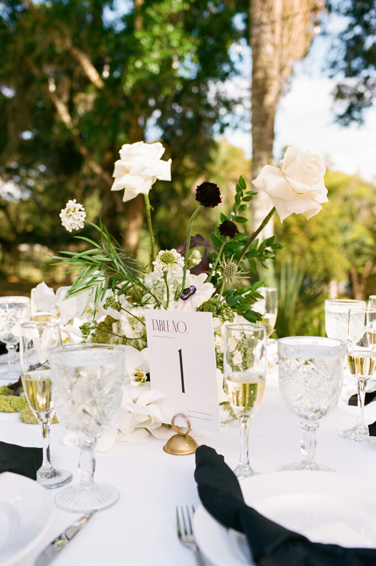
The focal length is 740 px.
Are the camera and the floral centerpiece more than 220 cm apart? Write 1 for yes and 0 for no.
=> 0
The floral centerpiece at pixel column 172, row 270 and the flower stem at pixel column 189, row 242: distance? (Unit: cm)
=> Approximately 4.4 cm.
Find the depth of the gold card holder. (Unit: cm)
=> Approximately 95.4 cm.
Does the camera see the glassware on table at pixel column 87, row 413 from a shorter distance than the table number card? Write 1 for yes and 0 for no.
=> 1
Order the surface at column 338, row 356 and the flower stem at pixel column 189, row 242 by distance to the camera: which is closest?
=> The surface at column 338, row 356.
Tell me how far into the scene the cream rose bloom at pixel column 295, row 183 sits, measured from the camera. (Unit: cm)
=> Approximately 94.7 cm.
